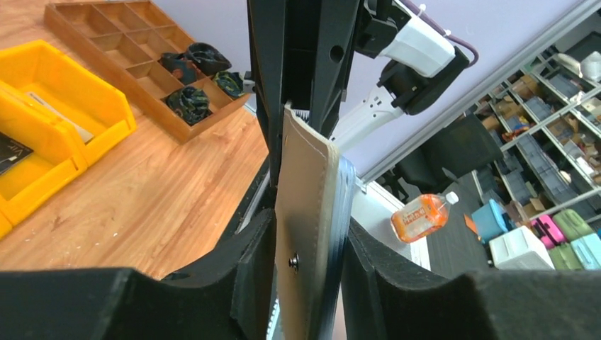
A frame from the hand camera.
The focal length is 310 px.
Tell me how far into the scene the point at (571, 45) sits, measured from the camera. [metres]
Roughly 4.78 metres

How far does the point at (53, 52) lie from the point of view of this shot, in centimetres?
Roughly 47 centimetres

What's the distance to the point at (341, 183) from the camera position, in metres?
Roughly 0.10 metres

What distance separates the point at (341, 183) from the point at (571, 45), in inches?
Roughly 259 inches

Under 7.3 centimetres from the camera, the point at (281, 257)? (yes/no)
No

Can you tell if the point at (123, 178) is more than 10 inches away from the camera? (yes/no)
Yes

